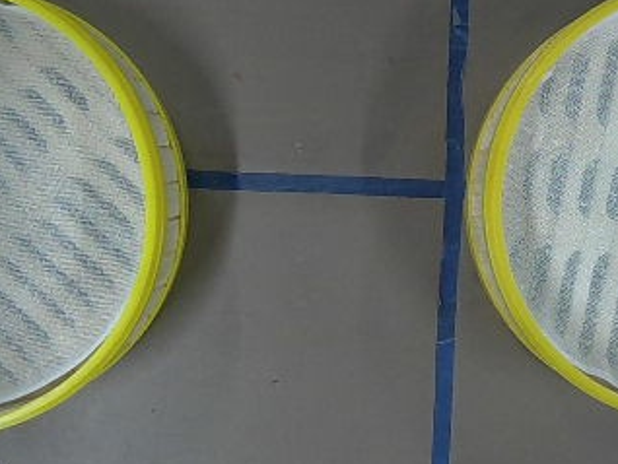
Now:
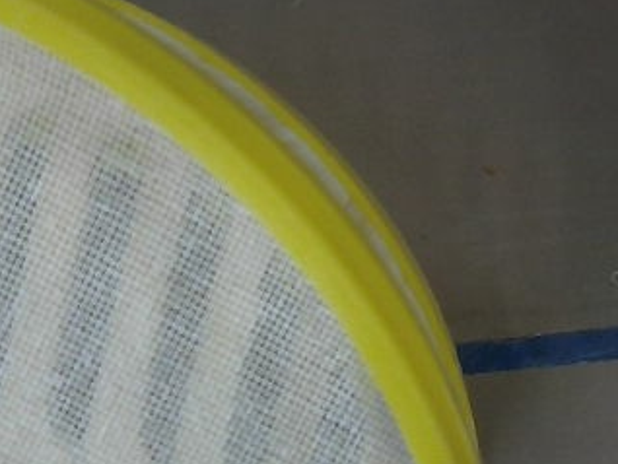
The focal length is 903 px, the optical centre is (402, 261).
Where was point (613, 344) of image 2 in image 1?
[294, 183]
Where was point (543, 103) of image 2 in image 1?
[271, 46]
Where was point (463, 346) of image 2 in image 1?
[211, 172]
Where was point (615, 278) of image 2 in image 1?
[299, 146]
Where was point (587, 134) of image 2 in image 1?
[293, 66]
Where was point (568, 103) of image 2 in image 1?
[284, 48]
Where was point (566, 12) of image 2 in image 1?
[289, 0]
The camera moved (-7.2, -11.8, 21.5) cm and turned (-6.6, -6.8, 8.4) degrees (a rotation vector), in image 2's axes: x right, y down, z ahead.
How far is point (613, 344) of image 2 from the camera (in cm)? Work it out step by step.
Match in image 1: (294, 183)
Lens distortion: small
Corrected for the turn = (294, 183) rotated by (6.6, 6.8, -8.4) degrees = (383, 87)
Parallax in y = 87 - 344 = -257 px
Pixels from centre = 87 - 261 = -174 px
Depth = (focal length * move down - pixels from centre * move ahead) / parallax = (903 * (-11.8) - (-174) * 21.5) / (-257) = (-10655.4 - (-3741)) / (-257) = -6914.4 / (-257) = 26.9 cm
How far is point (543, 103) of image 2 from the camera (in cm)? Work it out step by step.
Match in image 1: (271, 46)
Lens distortion: small
Corrected for the turn = (271, 46) rotated by (6.6, 6.8, -8.4) degrees = (338, -49)
Parallax in x = 338 - 543 = -205 px
Pixels from centre = 338 - 402 = -64 px
Depth = (focal length * move right - pixels from centre * move ahead) / parallax = (903 * (-7.2) - (-64) * 21.5) / (-205) = (-6501.6 - (-1376)) / (-205) = -5125.6 / (-205) = 25.0 cm
